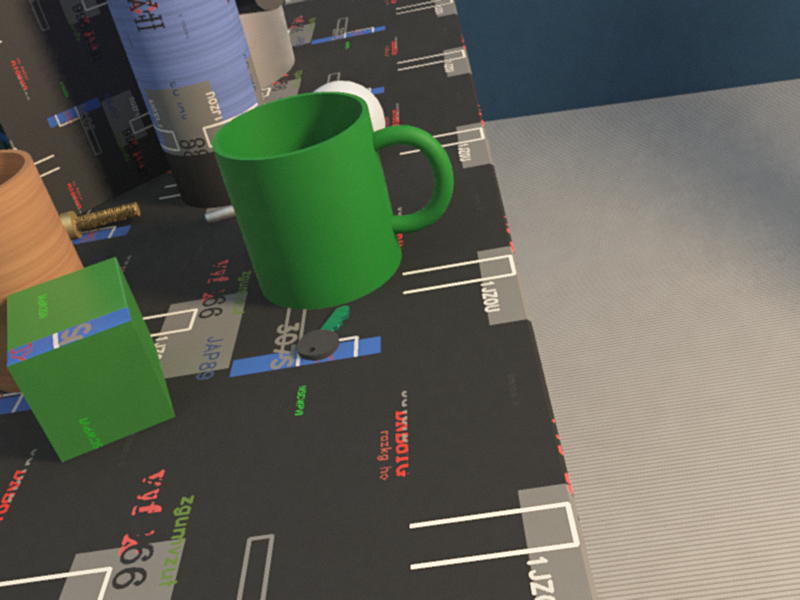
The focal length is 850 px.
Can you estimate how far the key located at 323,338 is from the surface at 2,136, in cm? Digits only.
30.6

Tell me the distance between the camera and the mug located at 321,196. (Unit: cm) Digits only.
41.4

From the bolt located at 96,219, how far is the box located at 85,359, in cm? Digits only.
23.3

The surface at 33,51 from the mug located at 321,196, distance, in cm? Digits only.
27.2

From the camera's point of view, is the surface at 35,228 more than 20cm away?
yes

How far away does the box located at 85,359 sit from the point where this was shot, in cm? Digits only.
36.5

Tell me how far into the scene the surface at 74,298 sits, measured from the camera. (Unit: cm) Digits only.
38.9

